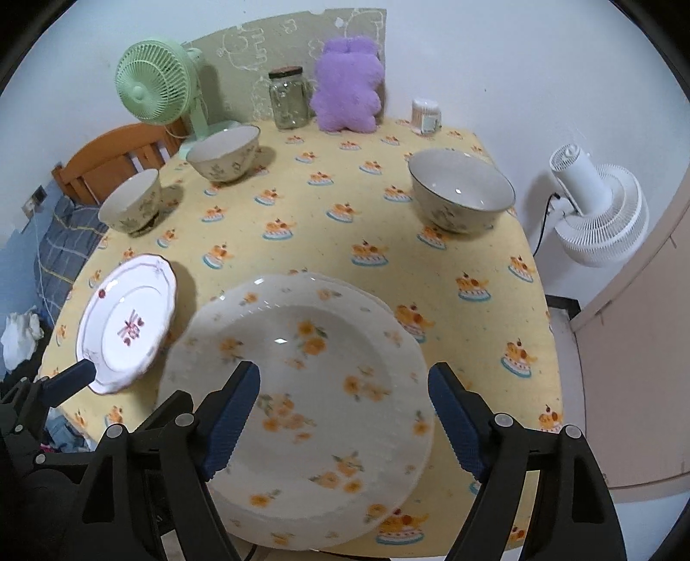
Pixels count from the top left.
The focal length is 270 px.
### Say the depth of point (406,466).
139 mm

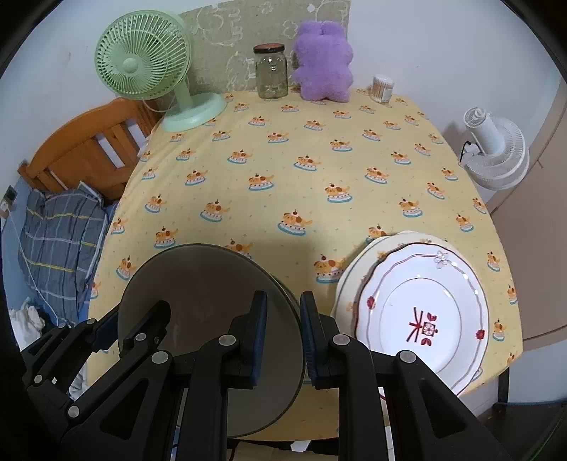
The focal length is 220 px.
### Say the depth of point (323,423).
170 mm

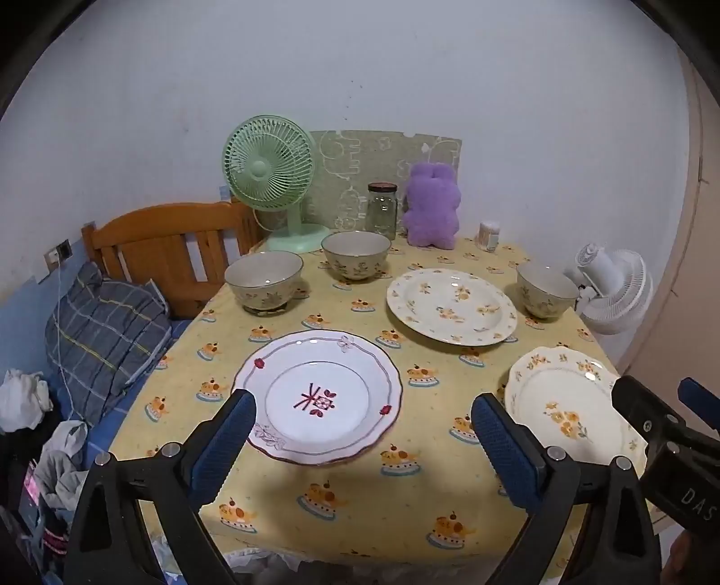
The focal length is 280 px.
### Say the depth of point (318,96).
535 mm

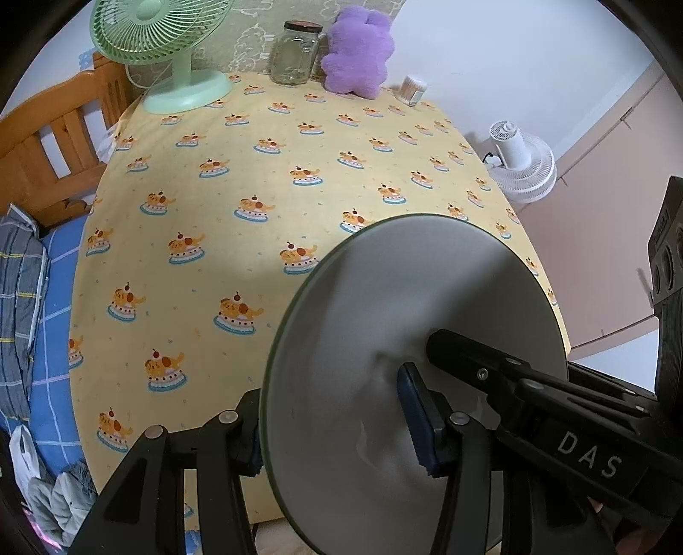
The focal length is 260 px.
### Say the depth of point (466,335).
121 mm

